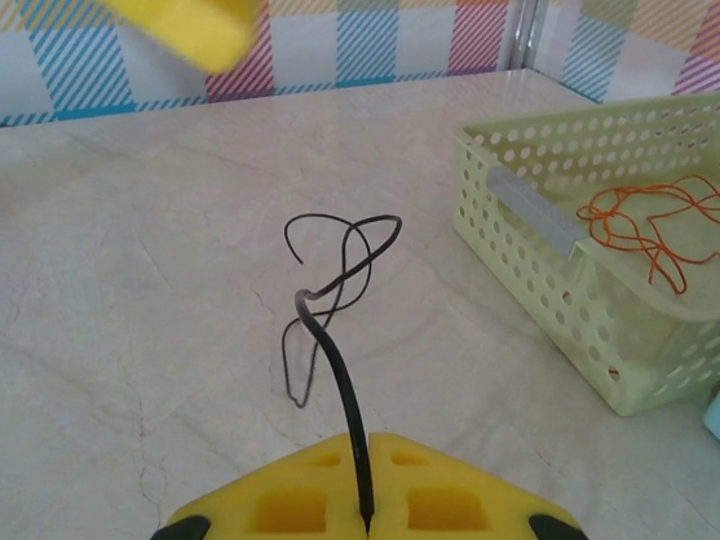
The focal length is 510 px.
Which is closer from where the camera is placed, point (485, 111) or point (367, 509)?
point (367, 509)

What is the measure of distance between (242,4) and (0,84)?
57.7 cm

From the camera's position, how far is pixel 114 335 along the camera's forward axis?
30.1cm

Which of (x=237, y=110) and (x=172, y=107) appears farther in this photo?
(x=172, y=107)

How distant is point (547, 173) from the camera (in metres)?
0.41

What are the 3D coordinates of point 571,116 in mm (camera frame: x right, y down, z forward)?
(160, -116, 382)

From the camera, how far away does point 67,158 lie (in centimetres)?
47.0

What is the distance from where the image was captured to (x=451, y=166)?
48.2cm

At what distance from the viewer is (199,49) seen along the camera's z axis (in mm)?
125

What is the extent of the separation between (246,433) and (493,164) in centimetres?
20.8

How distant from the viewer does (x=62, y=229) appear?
1.256ft

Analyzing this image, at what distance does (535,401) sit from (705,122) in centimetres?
32.5

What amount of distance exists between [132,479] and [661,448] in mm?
257

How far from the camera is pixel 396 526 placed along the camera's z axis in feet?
0.20

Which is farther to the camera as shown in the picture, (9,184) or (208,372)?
(9,184)

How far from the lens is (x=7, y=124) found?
0.57 m

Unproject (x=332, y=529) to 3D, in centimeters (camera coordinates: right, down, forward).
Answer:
(-0.3, 3.1, 6.1)
